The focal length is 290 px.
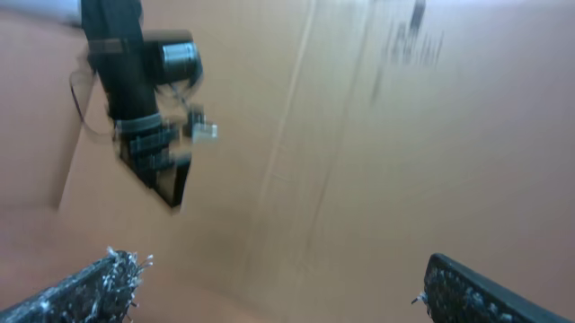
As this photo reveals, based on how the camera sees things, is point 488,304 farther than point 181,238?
No

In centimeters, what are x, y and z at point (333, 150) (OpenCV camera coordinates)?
(10.4, -2.1, 62.3)

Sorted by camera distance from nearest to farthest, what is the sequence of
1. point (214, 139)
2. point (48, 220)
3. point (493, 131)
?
point (493, 131)
point (214, 139)
point (48, 220)

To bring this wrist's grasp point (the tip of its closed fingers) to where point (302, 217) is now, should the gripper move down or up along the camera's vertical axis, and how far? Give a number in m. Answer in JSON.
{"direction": "down", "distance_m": 0.090}

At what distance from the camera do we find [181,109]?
774mm

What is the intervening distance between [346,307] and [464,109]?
44.8cm

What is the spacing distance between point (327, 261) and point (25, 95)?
945 mm

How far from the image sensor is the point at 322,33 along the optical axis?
0.652 m

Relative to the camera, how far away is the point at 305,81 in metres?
0.656

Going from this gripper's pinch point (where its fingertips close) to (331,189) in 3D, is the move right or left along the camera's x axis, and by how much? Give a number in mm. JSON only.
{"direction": "right", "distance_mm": 99}

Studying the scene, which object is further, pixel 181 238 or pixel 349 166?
pixel 181 238

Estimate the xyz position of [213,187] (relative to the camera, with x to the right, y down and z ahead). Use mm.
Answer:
(-177, 67, 721)

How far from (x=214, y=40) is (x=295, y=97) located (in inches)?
11.07

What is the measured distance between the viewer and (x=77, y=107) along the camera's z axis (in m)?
0.929

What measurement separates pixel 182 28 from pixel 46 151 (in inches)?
23.39

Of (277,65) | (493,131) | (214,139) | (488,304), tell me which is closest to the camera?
(488,304)

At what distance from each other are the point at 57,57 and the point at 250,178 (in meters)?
0.718

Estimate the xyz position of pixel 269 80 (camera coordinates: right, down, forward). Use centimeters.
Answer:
(-3.5, -18.9, 68.9)

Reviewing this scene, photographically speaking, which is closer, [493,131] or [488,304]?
[488,304]

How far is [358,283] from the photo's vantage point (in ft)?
1.912

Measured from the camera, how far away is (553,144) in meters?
0.481

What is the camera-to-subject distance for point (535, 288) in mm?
481

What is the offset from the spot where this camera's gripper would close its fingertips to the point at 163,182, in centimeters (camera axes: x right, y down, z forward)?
(-15.0, -0.7, 26.4)

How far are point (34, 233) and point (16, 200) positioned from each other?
27.1 centimetres

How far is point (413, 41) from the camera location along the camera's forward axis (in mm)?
581

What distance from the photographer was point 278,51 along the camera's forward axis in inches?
27.01

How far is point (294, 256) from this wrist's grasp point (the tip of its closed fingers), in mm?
568
